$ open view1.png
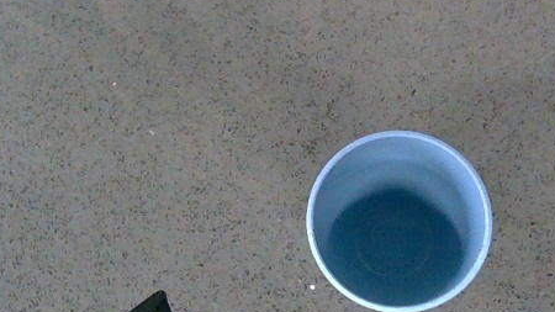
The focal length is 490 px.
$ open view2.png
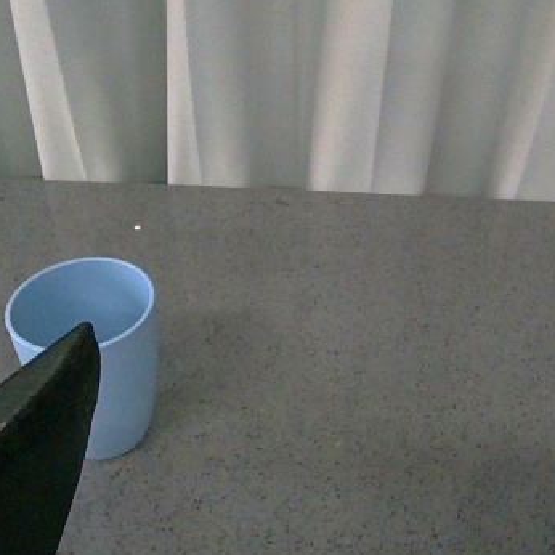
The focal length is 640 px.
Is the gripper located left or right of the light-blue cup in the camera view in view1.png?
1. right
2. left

2

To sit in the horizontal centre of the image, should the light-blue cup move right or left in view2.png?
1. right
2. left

1

